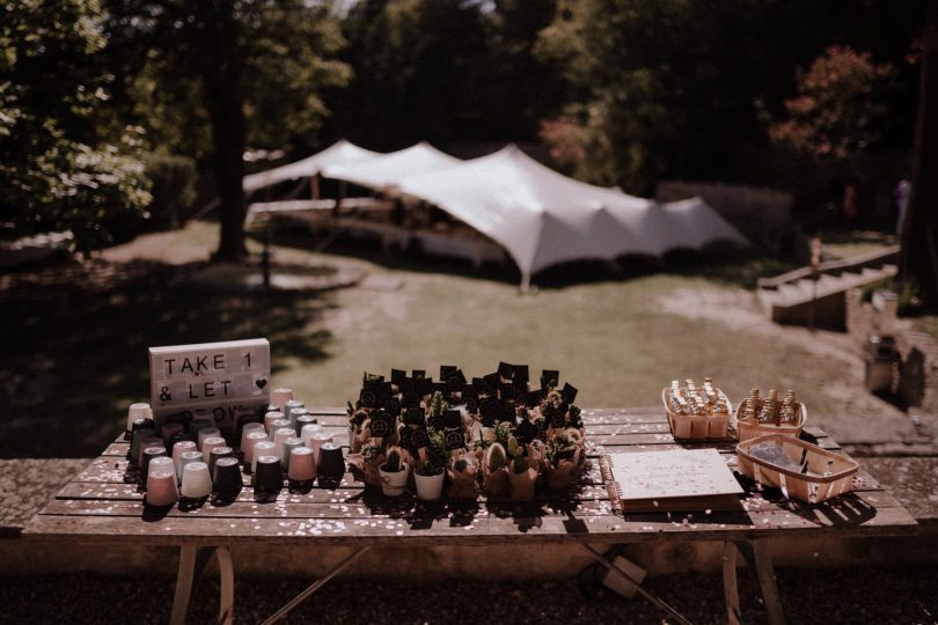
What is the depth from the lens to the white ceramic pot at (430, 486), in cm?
310.5
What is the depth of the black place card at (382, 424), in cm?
330.7
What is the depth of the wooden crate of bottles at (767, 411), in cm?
366.4
